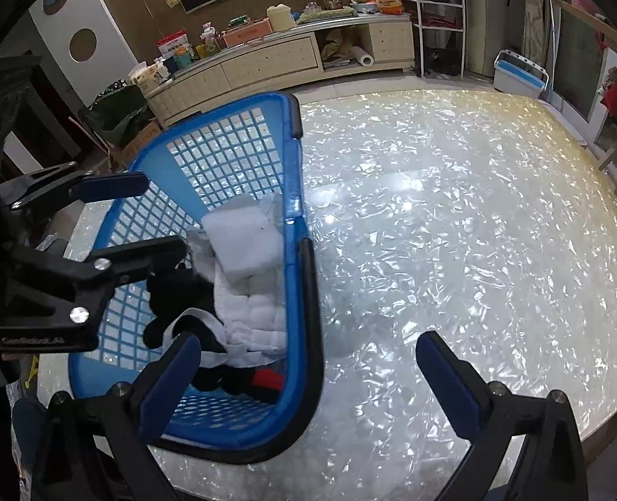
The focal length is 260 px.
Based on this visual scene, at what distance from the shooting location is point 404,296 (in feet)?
0.724

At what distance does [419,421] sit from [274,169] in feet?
0.917

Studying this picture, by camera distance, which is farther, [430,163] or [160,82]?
[160,82]

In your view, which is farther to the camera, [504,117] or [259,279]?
[504,117]

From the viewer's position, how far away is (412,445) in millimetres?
151

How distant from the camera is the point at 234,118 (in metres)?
0.217

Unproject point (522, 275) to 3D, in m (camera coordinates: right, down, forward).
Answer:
(0.228, 0.025, 0.204)

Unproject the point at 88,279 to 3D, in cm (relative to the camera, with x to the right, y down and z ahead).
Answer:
(-9.1, 1.1, 7.7)

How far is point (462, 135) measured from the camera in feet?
1.040

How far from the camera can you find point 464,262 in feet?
0.742

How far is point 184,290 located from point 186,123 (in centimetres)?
15.8

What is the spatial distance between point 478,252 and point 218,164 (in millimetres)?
292

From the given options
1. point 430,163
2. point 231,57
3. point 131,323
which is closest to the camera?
point 131,323

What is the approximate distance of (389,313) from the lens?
0.216 m

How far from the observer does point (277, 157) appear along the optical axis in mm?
259

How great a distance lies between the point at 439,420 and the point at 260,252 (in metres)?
0.208

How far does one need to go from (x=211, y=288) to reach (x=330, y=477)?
0.636 feet

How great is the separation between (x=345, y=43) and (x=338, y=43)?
5.9 cm

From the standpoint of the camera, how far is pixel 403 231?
0.839ft

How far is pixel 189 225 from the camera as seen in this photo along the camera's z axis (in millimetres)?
282

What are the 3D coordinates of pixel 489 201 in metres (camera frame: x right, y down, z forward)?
(0.221, -0.062, 0.254)

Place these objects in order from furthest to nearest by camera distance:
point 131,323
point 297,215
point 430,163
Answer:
point 430,163 > point 131,323 > point 297,215
